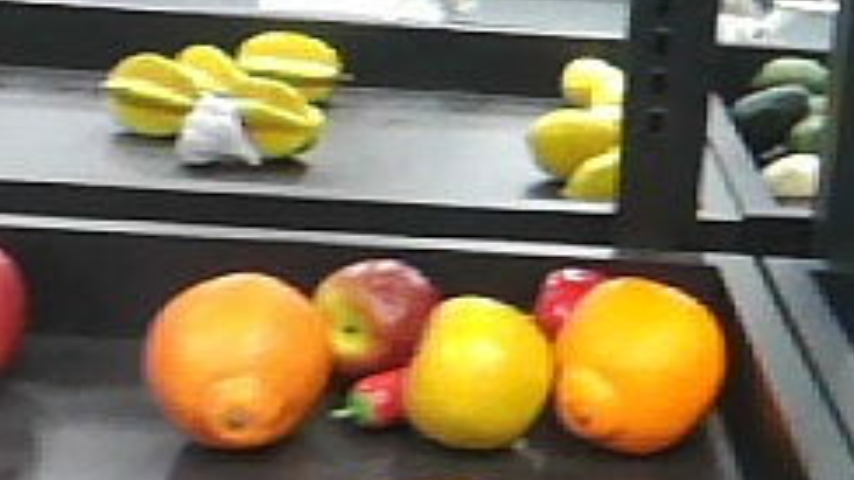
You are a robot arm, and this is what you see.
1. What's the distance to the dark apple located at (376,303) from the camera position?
97.6 centimetres.
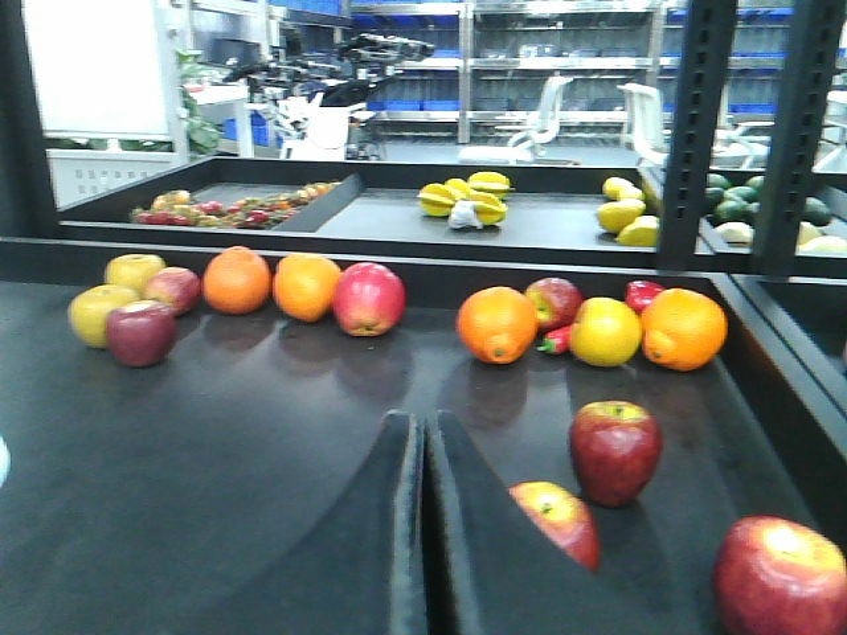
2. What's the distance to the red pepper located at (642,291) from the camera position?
84.1 centimetres.
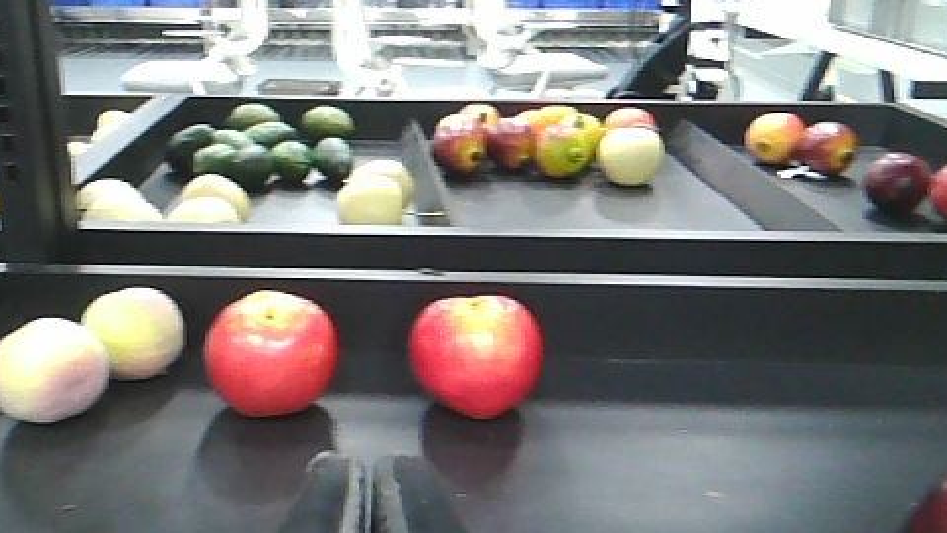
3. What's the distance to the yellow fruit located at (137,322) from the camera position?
77.2 centimetres.
